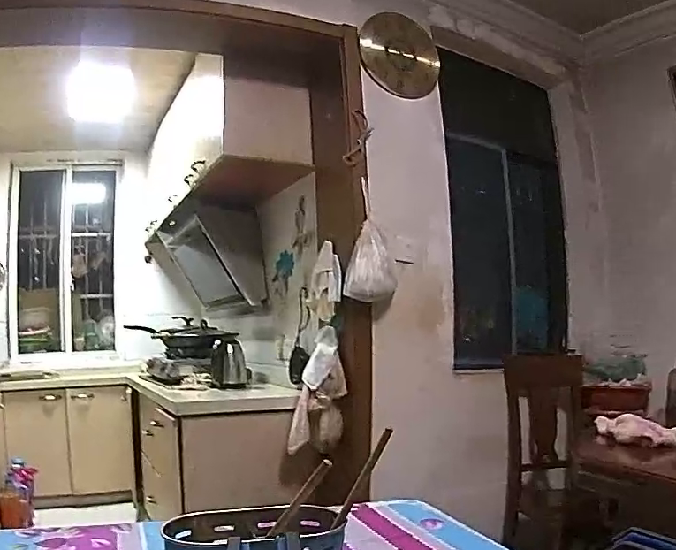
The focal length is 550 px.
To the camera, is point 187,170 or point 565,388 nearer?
point 565,388

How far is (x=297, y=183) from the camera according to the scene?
89.45 inches

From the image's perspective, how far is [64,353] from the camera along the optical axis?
331.4cm

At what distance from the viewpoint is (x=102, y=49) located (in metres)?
2.22

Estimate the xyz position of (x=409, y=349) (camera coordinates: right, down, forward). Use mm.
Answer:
(246, 249, 1845)

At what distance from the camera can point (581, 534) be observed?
1.67 meters

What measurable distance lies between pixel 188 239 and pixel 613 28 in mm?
2467

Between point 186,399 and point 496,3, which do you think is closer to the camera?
point 186,399

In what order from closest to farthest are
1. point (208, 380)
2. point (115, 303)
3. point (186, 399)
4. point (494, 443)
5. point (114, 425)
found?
point (186, 399), point (494, 443), point (208, 380), point (114, 425), point (115, 303)

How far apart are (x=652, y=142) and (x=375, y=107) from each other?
4.464 feet

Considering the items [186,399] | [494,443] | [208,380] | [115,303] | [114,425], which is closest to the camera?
[186,399]

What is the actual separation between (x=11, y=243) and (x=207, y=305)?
1534 mm

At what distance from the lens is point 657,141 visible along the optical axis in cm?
216.9

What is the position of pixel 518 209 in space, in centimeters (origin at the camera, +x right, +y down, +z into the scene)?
(80.1, -32.1, 234.0)

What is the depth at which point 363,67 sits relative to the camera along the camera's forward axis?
1.89m

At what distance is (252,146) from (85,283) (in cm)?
210.3

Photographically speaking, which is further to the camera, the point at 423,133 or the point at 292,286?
the point at 292,286

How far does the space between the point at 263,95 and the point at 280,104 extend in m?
0.07

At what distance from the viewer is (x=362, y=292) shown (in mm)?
1726

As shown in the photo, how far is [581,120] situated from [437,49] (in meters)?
0.85

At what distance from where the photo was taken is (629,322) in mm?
2299

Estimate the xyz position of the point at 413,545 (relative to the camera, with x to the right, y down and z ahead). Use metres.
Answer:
(0.115, 0.371, 0.694)

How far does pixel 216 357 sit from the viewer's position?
7.304 ft
